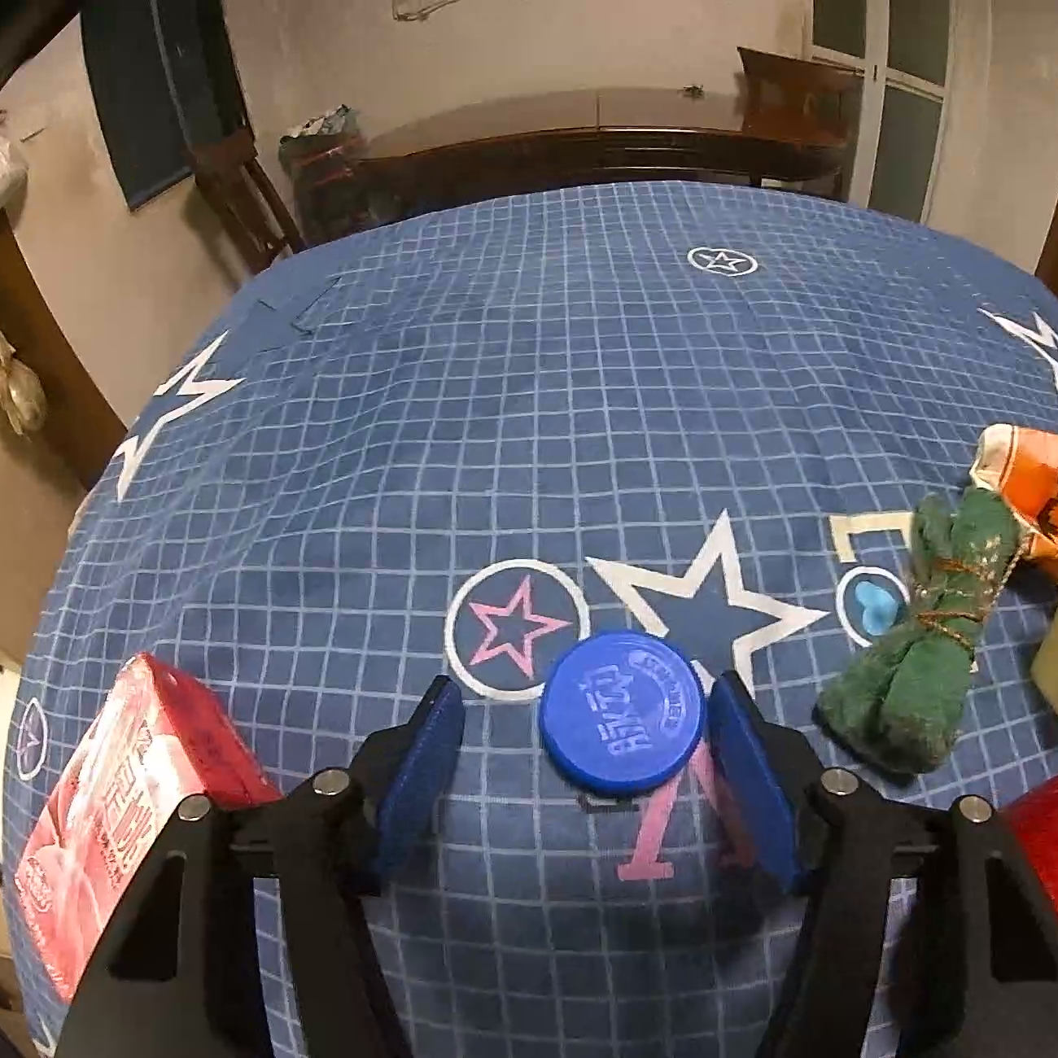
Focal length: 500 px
Operator: the round blue bottle cap, width
Tell me briefly.
Robot: Best guess: 4.0 cm.
Operator: depth from camera for the round blue bottle cap
Tell me briefly.
Robot: Close to 11.5 cm.
Operator: Depth estimate for the blue star-print tablecloth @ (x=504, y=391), please. Answer in a sentence.
Robot: It's 20.0 cm away.
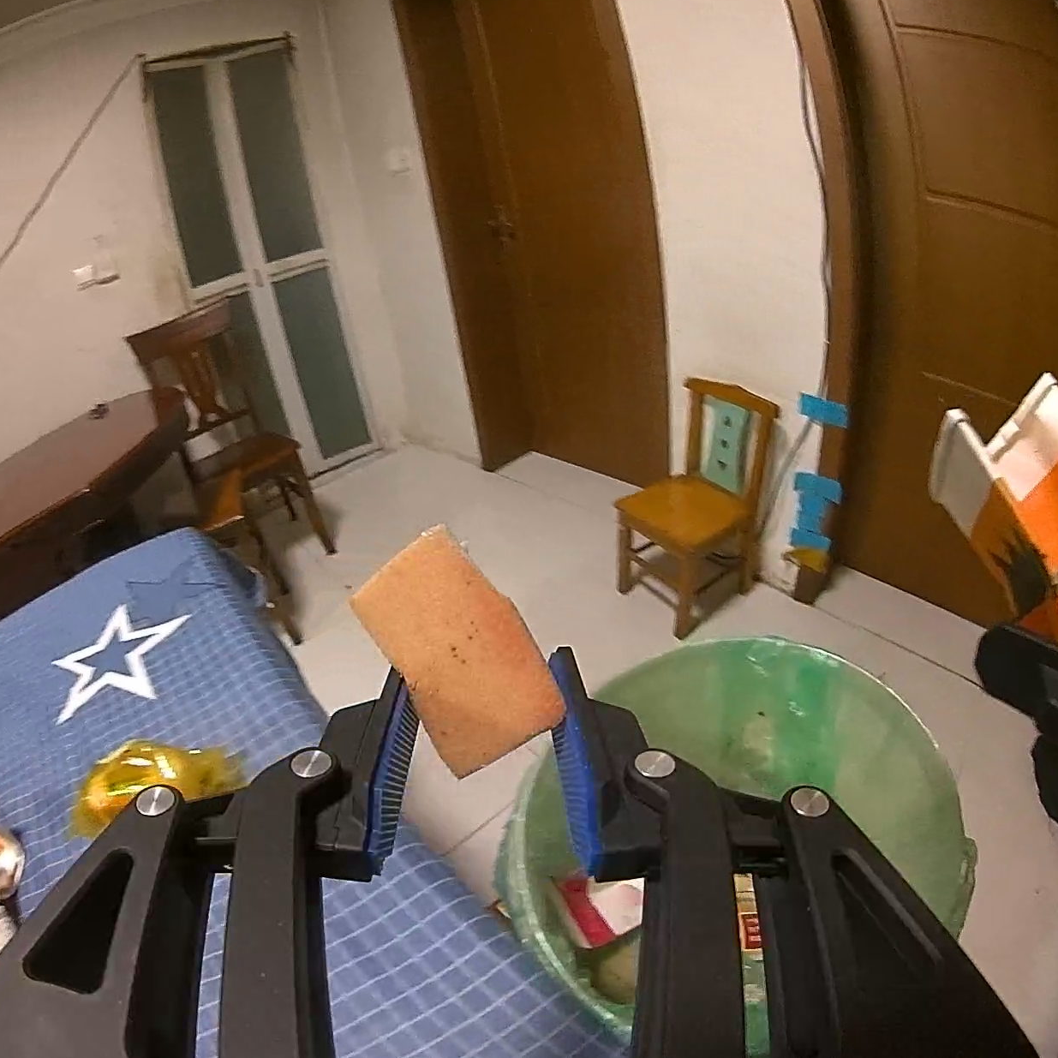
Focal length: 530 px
Operator: the orange sponge, width
Tell me briefly.
Robot: Best guess: 2.6 cm.
Operator: depth from camera for the bin
Tell me briefly.
Robot: Close to 18.9 cm.
Operator: Depth estimate for the small chair, please. Answer in a sentence.
Robot: It's 110.4 cm away.
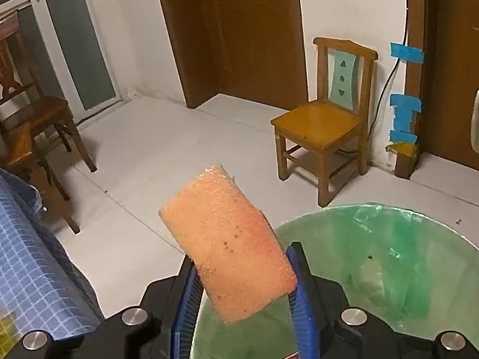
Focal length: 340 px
Operator: the orange sponge block, width
Tell me briefly.
Robot: Best guess: 2.6 cm.
Operator: depth from camera for the orange sponge block
Tell me briefly.
Robot: Close to 10.0 cm.
